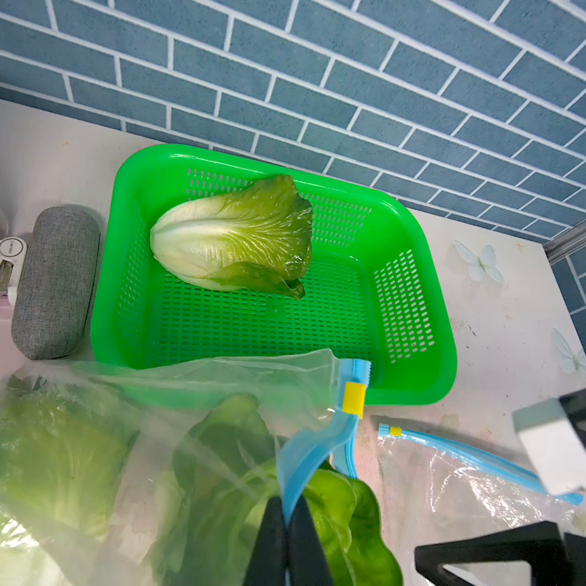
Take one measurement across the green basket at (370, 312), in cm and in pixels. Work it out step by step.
True size ≈ 36.0 cm
Edge pixels: (104, 248), (443, 301)
Apparent size = √((443 − 104)² + (301 − 248)²) = 343 px
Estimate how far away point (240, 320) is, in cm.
40.6
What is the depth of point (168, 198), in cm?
37.6
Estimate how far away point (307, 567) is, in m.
0.07
